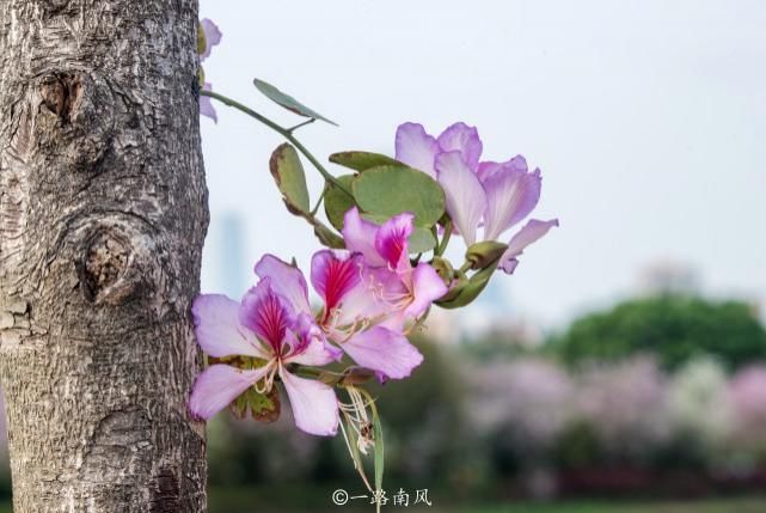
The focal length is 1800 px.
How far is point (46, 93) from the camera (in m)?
0.999
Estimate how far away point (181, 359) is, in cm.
99.5
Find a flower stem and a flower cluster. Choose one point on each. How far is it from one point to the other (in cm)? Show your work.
Flower stem: pixel (279, 130), depth: about 110.9 cm
Flower cluster: pixel (357, 270), depth: about 102.1 cm
Gap in the image plane: about 9.9 cm
Depth gap = 110.9 - 102.1 = 8.8 cm
Total distance = sqrt(gap in the image plane^2 + depth gap^2) = sqrt(9.9^2 + 8.8^2) = 13.2 cm
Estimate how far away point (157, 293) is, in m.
0.984
